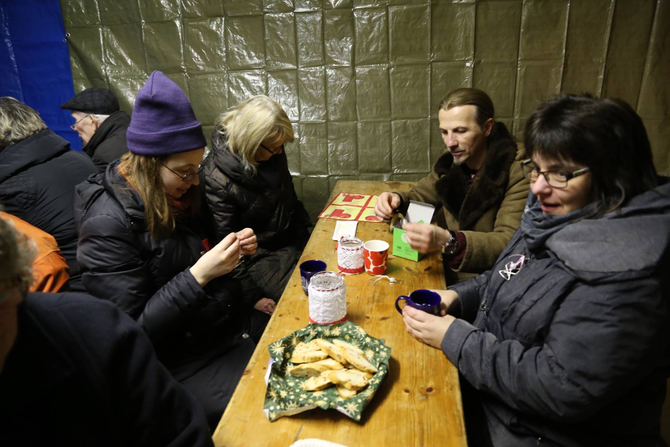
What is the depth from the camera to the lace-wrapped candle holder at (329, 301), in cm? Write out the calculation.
Edges: (327, 271), (327, 324)
Physical size parallel to the image plane ≈ 16.0 cm
Size in the image = 324 − 271 = 53 px
Focal length ≈ 410 px
Distance = focal length × physical size ÷ size in the image = 410 × 16.0 ÷ 53 = 123.8 cm
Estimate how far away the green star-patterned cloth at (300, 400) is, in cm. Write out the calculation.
Edges: (267, 370), (388, 370)
Physical size parallel to the image plane ≈ 30.0 cm
Size in the image = 388 − 267 = 121 px
Distance = focal length × physical size ÷ size in the image = 410 × 30.0 ÷ 121 = 101.7 cm
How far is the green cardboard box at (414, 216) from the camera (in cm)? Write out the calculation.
Edges: (419, 201), (403, 258)
Physical size parallel to the image plane ≈ 27.2 cm
Size in the image = √((419 − 403)² + (258 − 201)²) = 59 px
Distance = focal length × physical size ÷ size in the image = 410 × 27.2 ÷ 59 = 189.0 cm
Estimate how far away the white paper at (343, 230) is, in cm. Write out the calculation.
Edges: (334, 230), (356, 230)
Physical size parallel to the image plane ≈ 10.9 cm
Size in the image = 356 − 334 = 22 px
Distance = focal length × physical size ÷ size in the image = 410 × 10.9 ÷ 22 = 203.1 cm
